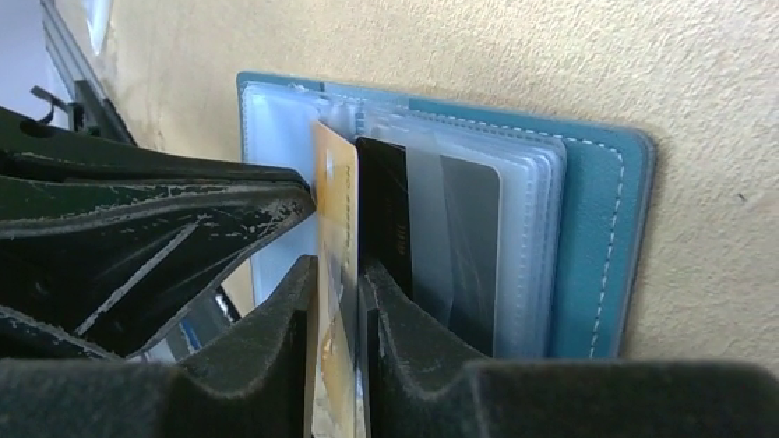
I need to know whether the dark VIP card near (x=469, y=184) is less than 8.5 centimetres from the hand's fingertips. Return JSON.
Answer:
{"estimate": true}
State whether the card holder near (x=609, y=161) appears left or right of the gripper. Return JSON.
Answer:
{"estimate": "right"}
